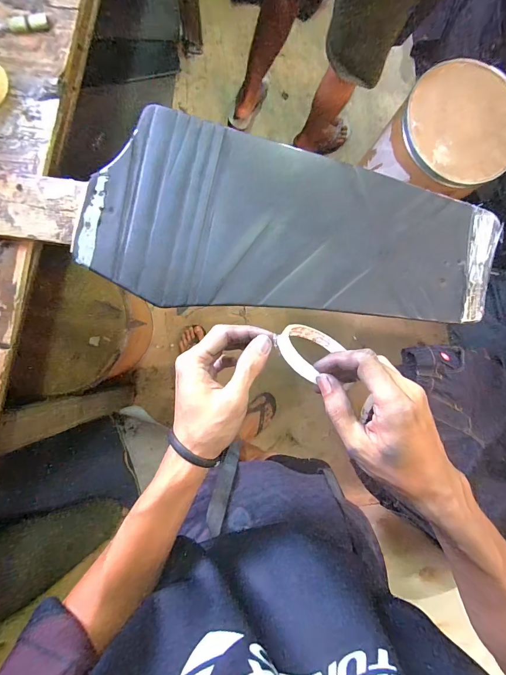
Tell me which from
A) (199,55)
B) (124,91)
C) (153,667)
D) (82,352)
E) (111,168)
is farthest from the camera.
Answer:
(199,55)

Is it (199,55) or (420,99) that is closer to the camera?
(420,99)

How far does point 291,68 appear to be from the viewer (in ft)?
4.687

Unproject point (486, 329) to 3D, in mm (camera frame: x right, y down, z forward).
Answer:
(1023, -34, 1459)

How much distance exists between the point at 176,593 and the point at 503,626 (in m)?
0.284

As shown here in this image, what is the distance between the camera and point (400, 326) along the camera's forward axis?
1.403 meters

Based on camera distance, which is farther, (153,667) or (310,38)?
(310,38)

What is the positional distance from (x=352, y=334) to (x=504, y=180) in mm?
838

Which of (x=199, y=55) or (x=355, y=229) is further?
(x=199, y=55)

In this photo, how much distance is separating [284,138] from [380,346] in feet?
3.158

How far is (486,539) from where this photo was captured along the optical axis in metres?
0.266

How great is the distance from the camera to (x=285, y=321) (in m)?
1.383

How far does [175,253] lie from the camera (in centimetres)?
47.9

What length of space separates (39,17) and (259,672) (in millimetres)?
817

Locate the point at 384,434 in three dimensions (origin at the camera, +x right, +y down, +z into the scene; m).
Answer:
(0.097, 0.071, 0.245)

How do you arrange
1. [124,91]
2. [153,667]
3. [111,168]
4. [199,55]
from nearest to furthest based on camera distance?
[153,667] < [111,168] < [124,91] < [199,55]

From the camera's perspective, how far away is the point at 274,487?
0.478 meters

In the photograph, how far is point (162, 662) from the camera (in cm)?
22.7

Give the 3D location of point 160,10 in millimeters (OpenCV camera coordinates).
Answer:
(-339, -1210, 1280)

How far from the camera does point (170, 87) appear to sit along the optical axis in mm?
1352

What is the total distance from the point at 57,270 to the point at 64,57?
437mm

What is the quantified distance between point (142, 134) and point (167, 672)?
0.570 metres

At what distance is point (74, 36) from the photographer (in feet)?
1.742
